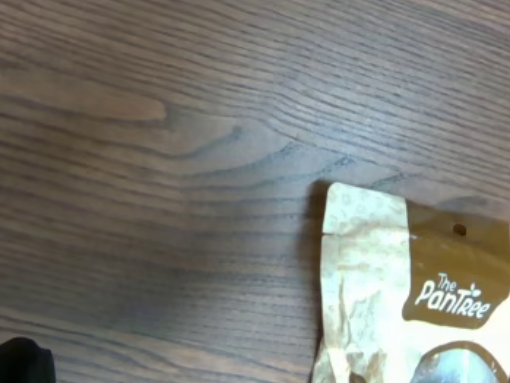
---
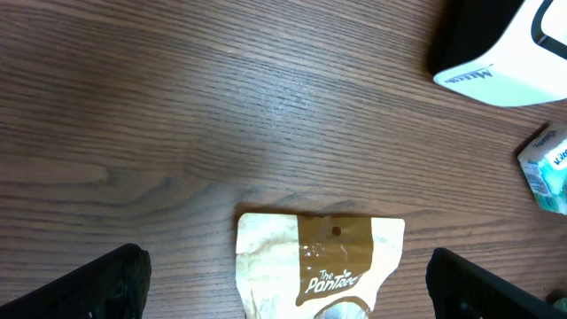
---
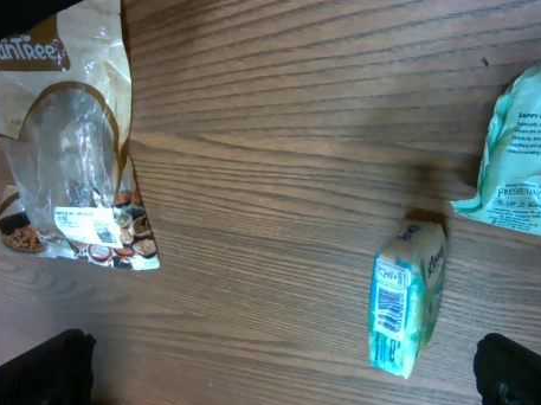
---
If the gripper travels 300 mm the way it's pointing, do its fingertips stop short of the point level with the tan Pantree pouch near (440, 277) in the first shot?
No
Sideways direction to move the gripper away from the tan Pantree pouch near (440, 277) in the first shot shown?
left
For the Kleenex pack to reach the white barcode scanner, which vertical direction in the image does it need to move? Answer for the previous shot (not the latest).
up
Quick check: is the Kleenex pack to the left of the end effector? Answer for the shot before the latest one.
No
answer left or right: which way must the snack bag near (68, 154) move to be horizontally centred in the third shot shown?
right
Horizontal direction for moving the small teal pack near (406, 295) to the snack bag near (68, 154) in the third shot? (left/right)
left
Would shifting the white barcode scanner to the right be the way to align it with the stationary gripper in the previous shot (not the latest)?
No
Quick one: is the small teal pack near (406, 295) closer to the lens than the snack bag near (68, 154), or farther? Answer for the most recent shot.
closer
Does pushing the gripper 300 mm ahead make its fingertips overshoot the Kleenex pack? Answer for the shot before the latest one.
Yes
